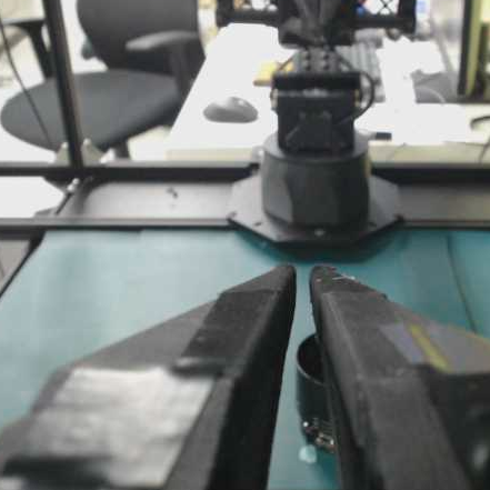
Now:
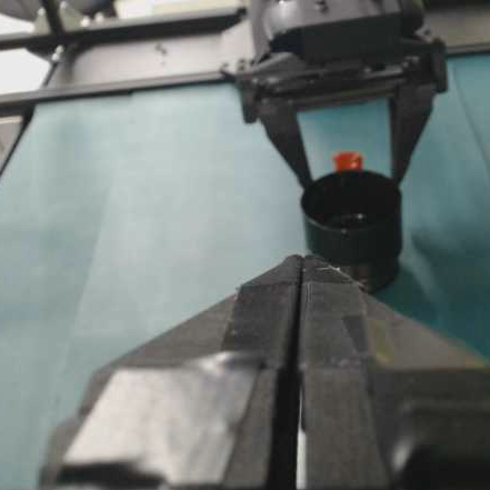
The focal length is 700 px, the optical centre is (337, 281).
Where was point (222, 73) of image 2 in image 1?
[229, 221]
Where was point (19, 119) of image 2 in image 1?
[26, 243]
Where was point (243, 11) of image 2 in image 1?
[256, 166]
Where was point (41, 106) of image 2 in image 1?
[51, 233]
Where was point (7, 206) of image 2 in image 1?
[3, 325]
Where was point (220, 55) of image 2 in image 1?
[229, 203]
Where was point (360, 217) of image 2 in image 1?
hidden
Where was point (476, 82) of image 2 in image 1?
[468, 255]
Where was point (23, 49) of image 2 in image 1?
[40, 177]
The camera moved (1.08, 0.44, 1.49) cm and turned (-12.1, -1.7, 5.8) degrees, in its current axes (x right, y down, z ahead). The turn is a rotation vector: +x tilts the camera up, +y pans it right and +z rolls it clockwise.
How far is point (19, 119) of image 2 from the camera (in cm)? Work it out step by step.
Same point in image 1: (26, 243)
Lens distortion: too large to triangulate
Depth by eye ≈ 79.7 cm
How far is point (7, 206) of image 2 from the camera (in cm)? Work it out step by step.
Same point in image 1: (3, 325)
Lens distortion: too large to triangulate
Depth by eye ≈ 64.1 cm
